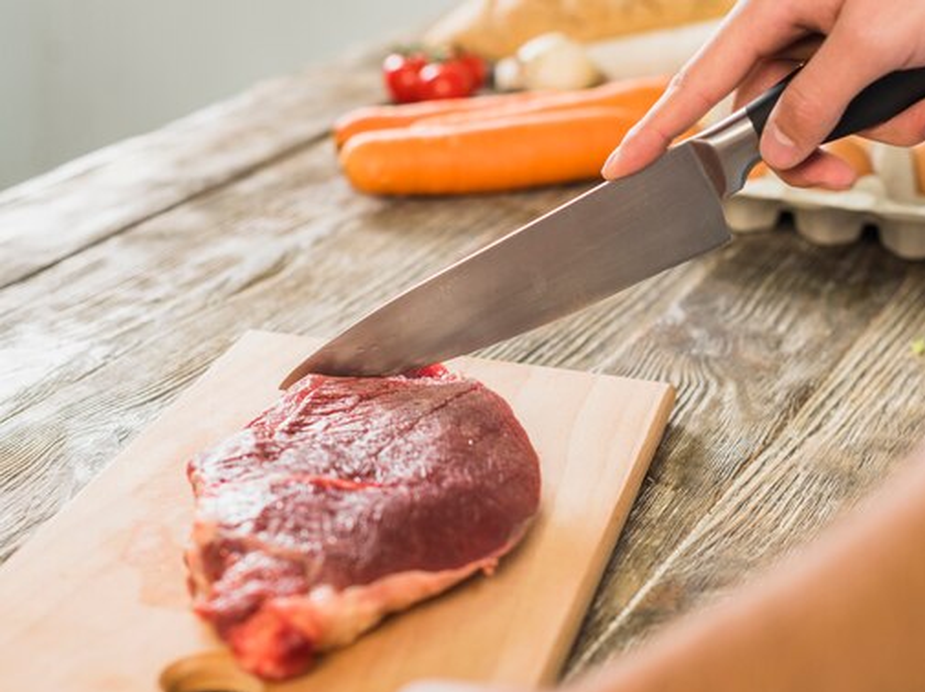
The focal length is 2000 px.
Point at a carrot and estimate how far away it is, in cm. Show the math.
Location: (499, 107)
Opposite edges: (334, 129), (663, 88)
Span in pixels = sqrt((663 - 334)^2 + (129 - 88)^2) = 332 px
True span ≈ 20.6 cm
Depth = focal length * true span / span in pixels = 2000 * 20.6 / 332 = 124.1 cm
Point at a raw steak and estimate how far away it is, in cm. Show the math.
Location: (354, 509)
Opposite edges: (193, 594), (515, 421)
Span in pixels = sqrt((515 - 193)^2 + (594 - 421)^2) = 366 px
True span ≈ 14.7 cm
Depth = focal length * true span / span in pixels = 2000 * 14.7 / 366 = 80.3 cm
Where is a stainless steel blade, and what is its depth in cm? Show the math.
Location: (543, 271)
Opposite edges: (282, 385), (722, 183)
Span in pixels = sqrt((722 - 282)^2 + (385 - 183)^2) = 484 px
True span ≈ 21.6 cm
Depth = focal length * true span / span in pixels = 2000 * 21.6 / 484 = 89.3 cm
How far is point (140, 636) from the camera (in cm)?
78.6
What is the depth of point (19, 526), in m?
0.865
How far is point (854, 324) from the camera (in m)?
1.029
